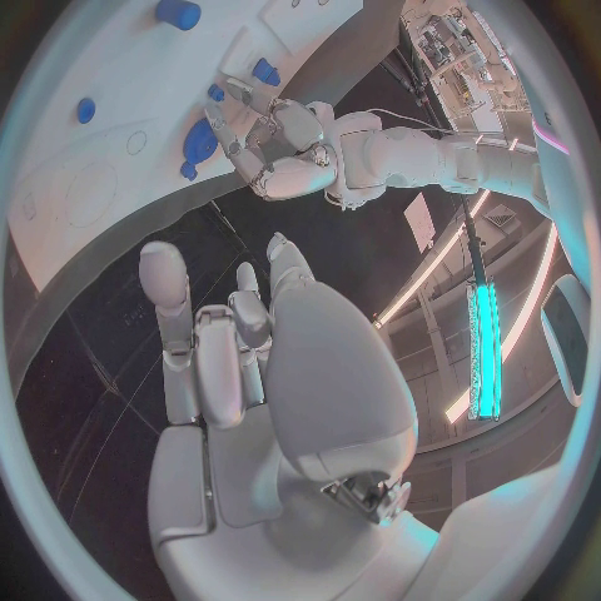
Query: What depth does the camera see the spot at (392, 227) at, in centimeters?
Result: 93.9
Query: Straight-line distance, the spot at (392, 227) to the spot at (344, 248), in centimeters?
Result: 34.9
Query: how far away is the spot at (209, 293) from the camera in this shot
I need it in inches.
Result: 31.4
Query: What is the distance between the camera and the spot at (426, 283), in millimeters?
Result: 2480
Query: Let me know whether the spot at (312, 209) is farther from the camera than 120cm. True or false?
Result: false
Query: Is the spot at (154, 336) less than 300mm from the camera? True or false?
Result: false
